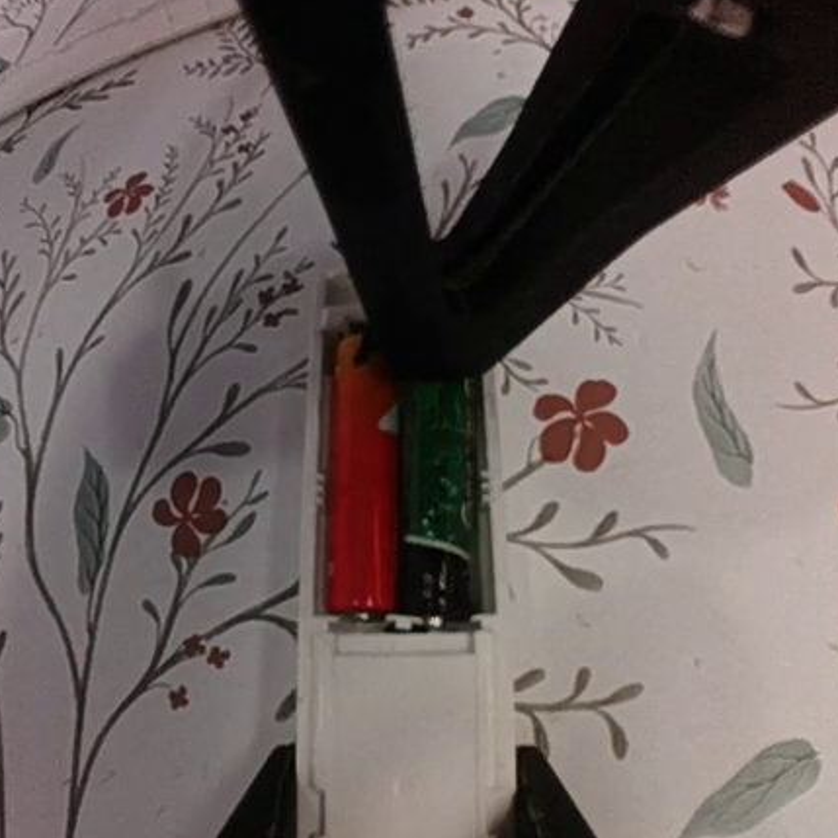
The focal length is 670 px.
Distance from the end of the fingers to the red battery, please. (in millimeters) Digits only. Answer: 49
